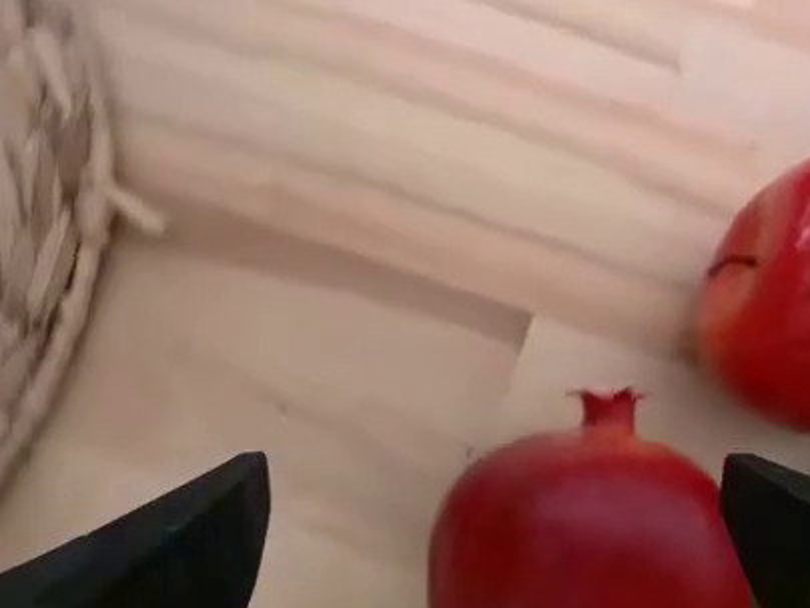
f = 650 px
The z-distance from the camera to the pomegranate seen at column 590, row 562 is 14 centimeters.
Getting the TCP in line with the pomegranate seen at column 590, row 562 takes 2 centimeters to the right and 3 centimeters down.
